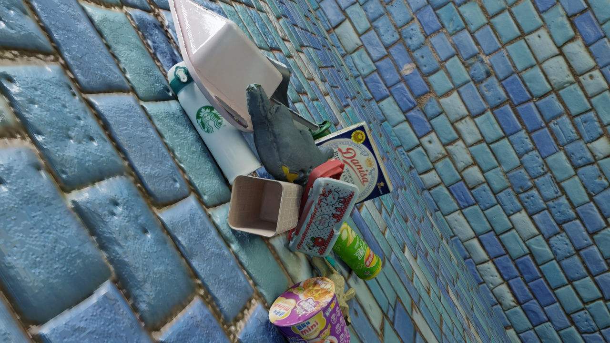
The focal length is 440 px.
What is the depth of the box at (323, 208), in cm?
80.1
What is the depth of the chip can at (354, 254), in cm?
102.3
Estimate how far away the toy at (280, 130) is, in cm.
82.2
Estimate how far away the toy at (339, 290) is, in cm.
85.0
